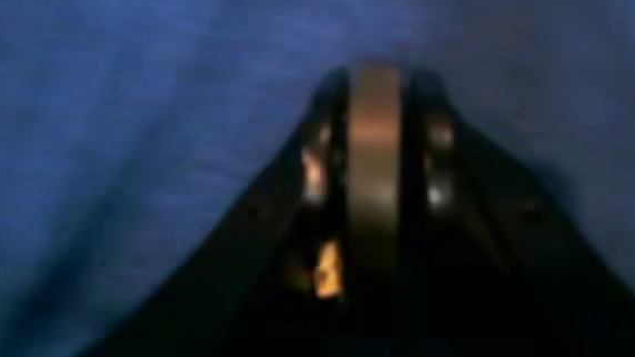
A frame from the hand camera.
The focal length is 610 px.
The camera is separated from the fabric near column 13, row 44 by 0.141 meters.
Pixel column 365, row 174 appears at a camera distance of 0.093 meters.
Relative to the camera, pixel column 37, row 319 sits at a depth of 0.143 meters.
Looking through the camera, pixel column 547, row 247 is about 0.074 meters away.
